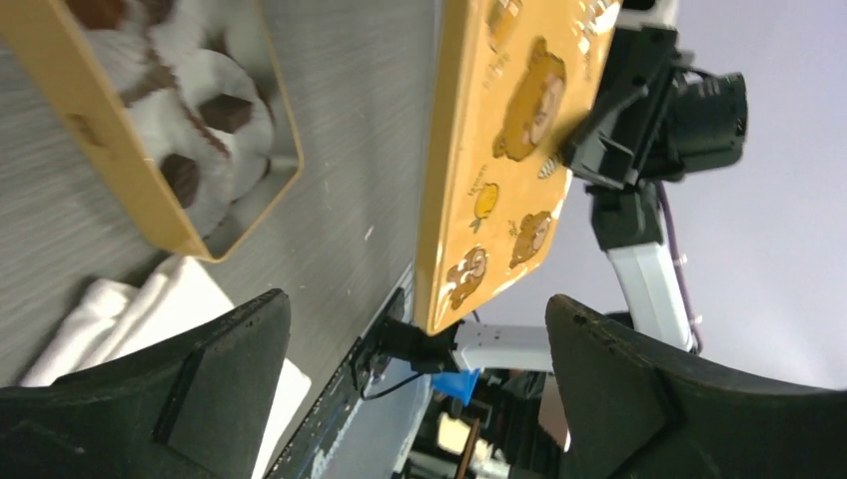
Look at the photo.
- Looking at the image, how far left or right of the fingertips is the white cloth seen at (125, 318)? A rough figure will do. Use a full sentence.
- I need to move sideways to line up with the white cloth seen at (125, 318), and the move is 18 cm to the left.
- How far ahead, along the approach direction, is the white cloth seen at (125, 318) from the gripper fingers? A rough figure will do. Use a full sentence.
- The white cloth seen at (125, 318) lies ahead of the gripper tips, along the gripper axis, by 5 cm.
